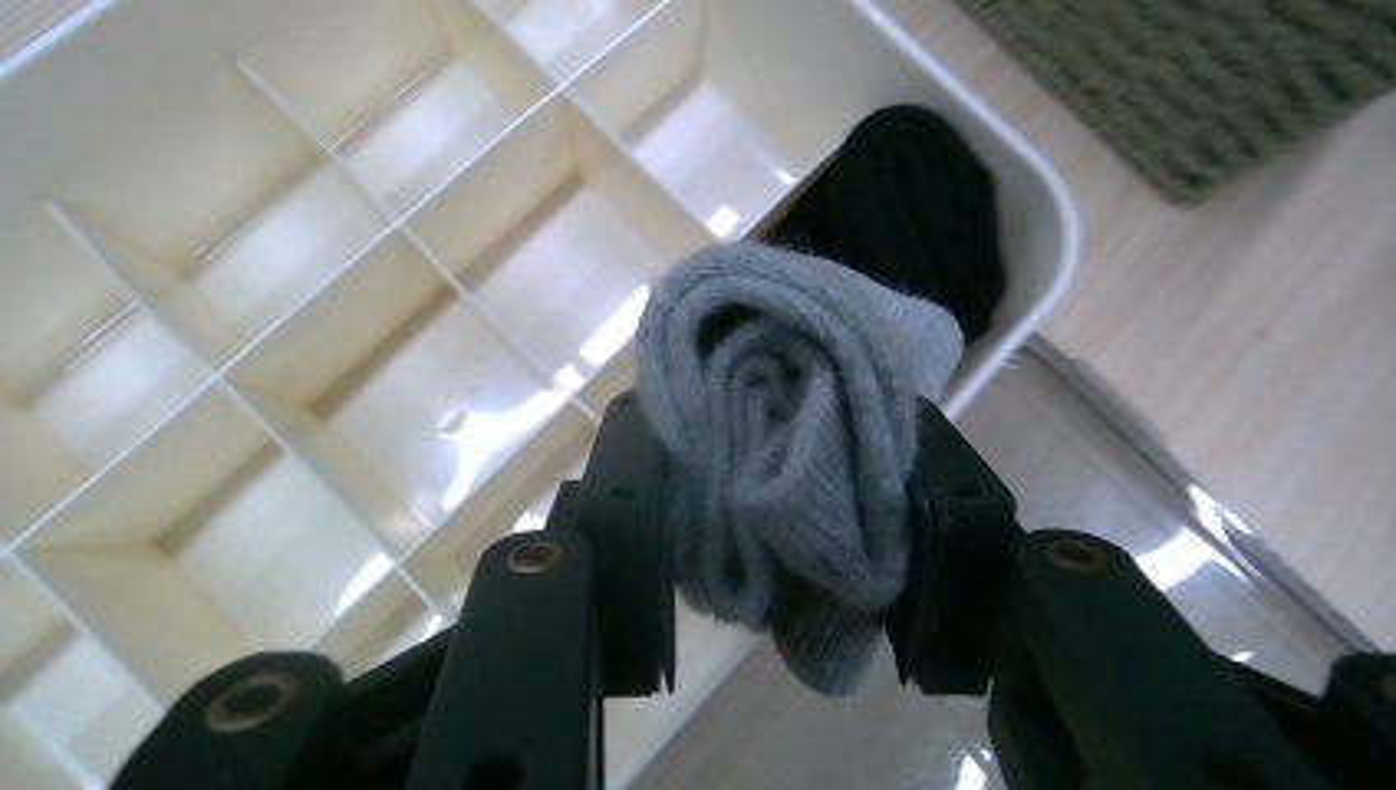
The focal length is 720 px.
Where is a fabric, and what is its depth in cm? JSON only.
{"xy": [893, 215], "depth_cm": 16.9}
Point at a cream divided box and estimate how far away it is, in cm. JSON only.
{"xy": [357, 202], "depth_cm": 22.8}
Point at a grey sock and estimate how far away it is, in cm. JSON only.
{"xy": [791, 353], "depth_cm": 8.7}
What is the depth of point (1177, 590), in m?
0.235
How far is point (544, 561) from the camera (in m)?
0.069
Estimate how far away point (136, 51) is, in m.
0.165
